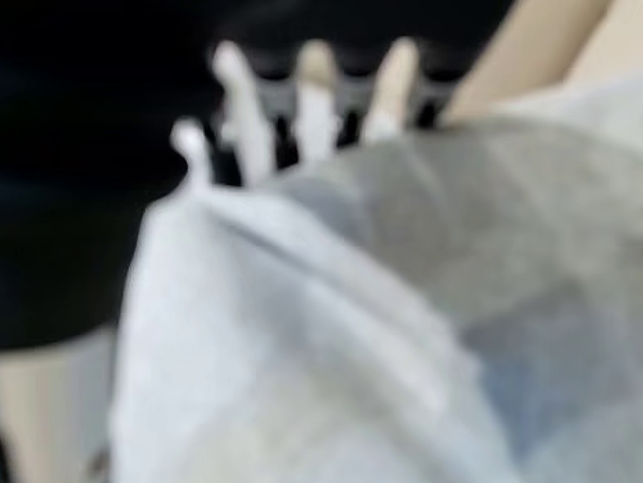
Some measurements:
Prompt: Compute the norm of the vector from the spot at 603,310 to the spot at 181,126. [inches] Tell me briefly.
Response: Around 4.1 inches.

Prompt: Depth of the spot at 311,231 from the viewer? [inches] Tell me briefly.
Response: Approximately 4.4 inches.

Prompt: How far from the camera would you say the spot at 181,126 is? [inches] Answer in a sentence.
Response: I'd estimate 2.5 inches.

